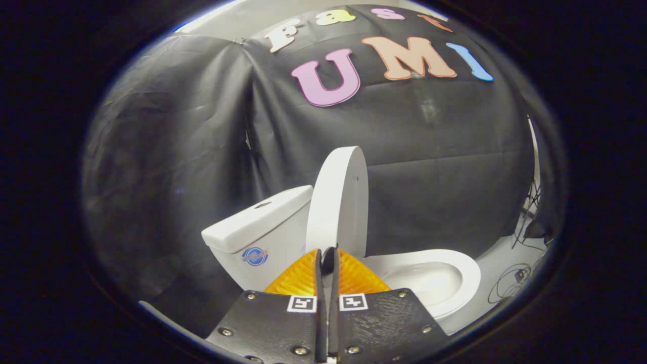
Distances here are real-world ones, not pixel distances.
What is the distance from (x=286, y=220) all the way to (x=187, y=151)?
48.1cm

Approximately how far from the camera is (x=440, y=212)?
58.5 cm

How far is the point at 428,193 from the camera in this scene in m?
0.591

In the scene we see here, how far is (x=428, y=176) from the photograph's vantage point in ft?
1.895

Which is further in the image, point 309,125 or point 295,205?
point 309,125

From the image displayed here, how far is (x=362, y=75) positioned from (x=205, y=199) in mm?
856

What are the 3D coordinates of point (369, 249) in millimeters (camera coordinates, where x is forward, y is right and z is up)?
(769, 211, -356)

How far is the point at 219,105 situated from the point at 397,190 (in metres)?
0.888

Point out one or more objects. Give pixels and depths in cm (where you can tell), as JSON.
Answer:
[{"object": "bowl", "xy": [429, 278]}, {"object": "pale floor", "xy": [500, 263]}, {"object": "cistern", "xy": [258, 227], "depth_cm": 26.4}, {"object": "black cloth wall", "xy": [429, 167], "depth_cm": 56.6}]

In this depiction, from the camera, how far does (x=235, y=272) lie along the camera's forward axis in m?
0.235

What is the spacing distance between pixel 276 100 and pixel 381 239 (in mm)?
982

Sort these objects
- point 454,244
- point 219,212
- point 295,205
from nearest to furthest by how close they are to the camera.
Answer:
point 295,205, point 219,212, point 454,244

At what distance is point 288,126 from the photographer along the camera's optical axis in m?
0.758

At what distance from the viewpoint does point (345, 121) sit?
0.670m

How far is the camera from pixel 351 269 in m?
0.105

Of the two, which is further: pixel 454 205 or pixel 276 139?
pixel 276 139

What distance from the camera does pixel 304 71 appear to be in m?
0.659

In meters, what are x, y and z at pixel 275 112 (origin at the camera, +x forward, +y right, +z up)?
(0.751, -0.269, 0.452)
